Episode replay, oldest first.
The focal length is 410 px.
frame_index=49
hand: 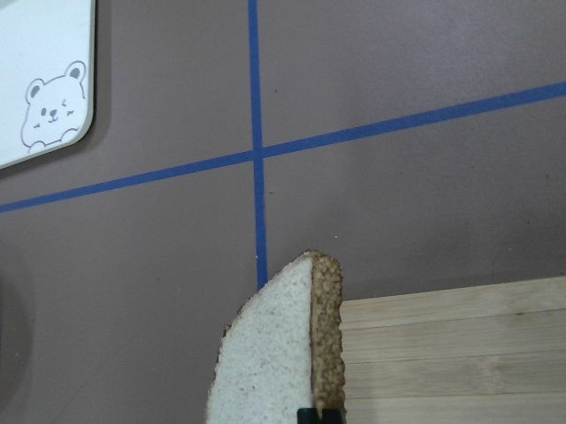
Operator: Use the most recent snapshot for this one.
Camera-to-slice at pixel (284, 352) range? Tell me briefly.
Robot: 13.5 cm from the camera.
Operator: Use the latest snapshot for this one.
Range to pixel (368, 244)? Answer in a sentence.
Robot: I'd say 33.1 cm.
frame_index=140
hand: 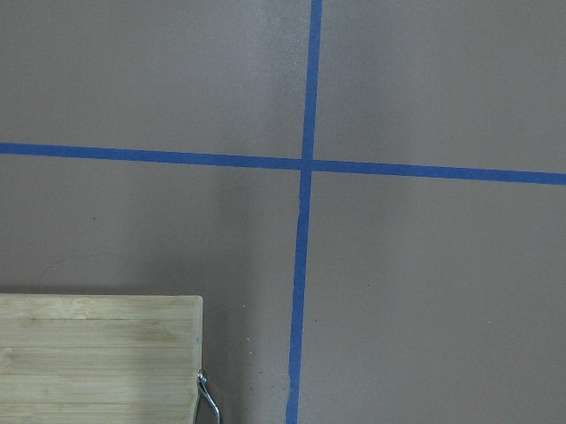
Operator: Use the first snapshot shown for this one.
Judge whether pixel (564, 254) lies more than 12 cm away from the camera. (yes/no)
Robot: yes
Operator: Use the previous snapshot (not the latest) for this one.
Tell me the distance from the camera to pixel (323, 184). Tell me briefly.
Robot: Looks like 35.9 cm.
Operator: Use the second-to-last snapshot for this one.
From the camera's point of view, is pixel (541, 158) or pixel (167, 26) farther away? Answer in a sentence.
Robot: Pixel (167, 26) is the more distant one.
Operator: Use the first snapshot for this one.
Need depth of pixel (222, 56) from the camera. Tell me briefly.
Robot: Looks like 43.7 cm.
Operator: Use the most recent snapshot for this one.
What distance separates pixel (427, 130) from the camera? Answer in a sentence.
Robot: Pixel (427, 130) sits about 37.5 cm away.
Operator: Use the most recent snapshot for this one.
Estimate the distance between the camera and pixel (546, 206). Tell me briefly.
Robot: Looks like 37.0 cm.
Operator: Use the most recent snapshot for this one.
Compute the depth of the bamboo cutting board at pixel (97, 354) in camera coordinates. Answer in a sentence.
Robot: I'd say 33.8 cm.
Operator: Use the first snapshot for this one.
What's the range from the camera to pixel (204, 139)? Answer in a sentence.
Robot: It's about 42.5 cm away.
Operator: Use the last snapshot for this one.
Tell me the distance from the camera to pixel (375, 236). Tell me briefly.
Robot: Maybe 36.7 cm.
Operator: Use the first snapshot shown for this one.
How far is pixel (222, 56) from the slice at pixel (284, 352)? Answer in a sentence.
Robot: The distance is about 37.5 cm.
